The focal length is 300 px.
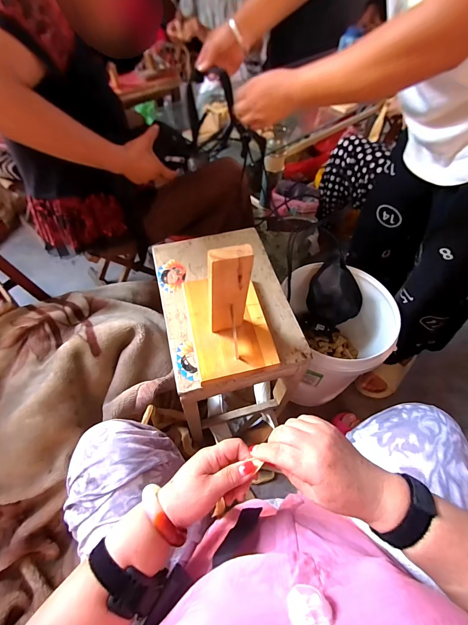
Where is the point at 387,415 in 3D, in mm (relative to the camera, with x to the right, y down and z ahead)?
(258, 175, 503)

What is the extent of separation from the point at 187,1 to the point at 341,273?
146.6cm

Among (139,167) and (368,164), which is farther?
(368,164)

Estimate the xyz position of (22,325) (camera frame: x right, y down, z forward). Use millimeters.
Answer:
(-560, 35, 770)

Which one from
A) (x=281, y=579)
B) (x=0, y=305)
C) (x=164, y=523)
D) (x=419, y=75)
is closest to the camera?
(x=281, y=579)

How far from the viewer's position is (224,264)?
37.7cm

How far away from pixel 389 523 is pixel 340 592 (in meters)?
0.089

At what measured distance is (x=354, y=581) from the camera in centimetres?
24.7

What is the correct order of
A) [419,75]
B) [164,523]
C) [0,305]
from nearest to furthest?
[164,523], [419,75], [0,305]

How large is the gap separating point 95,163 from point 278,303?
460mm

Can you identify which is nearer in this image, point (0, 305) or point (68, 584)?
point (68, 584)

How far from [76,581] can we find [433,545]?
0.344 m

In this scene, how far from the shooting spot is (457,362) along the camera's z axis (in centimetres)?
100.8

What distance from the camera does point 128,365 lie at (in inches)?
28.55

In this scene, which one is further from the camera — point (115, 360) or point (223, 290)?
point (115, 360)

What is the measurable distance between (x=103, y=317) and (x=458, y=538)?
0.834 m

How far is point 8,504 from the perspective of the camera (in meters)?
0.591

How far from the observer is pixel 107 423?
0.464 m

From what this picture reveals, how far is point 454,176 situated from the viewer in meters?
0.565

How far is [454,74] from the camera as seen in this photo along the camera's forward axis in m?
0.445

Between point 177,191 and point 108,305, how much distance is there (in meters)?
0.393

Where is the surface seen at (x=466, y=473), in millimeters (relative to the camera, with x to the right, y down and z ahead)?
(319, 222, 411)

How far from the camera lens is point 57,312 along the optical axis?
2.678 feet
